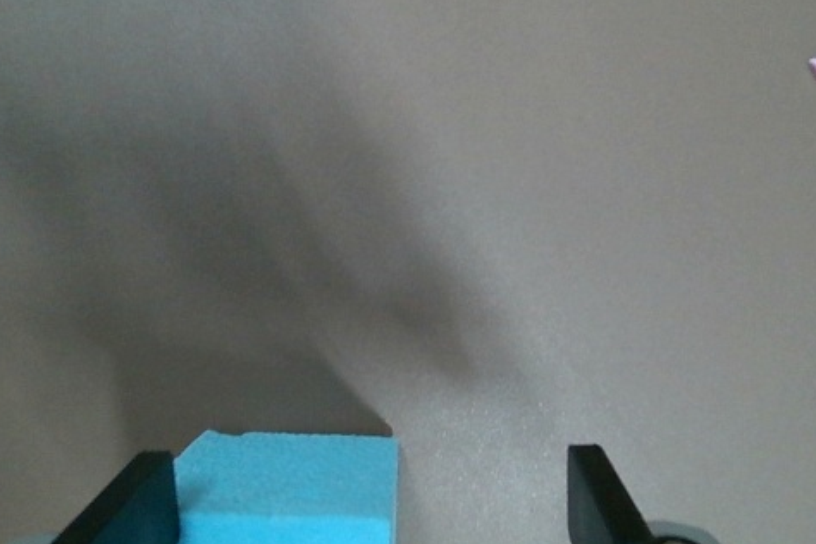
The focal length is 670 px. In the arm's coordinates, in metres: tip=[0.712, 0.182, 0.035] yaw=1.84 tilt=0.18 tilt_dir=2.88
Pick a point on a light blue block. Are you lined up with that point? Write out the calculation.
Light blue block: at (284, 512)
Spot straight below the gripper: (368, 416)
Gap right in the picture ≈ -0.021 m
Gap up in the picture ≈ -0.007 m
Picture right, in the arm's axes = (cos(yaw), sin(yaw)) = (cos(1.84), sin(1.84)) = (-0.266, 0.964)
Picture up, in the arm's axes = (-sin(yaw), cos(yaw)) = (-0.964, -0.266)
Move = gap right · picture right + gap up · picture up = -0.021 · (-0.266, 0.964) + (-0.007) · (-0.964, -0.266) = (0.012, -0.018) m
Target = tip + move = (0.712, 0.182) + (0.012, -0.018) = (0.724, 0.164) m
Distance to move = √(0.012² + (-0.018)²) = 0.022 m
Lined up (within 0.02 m)? 0.022 ≥ 0.02, so no
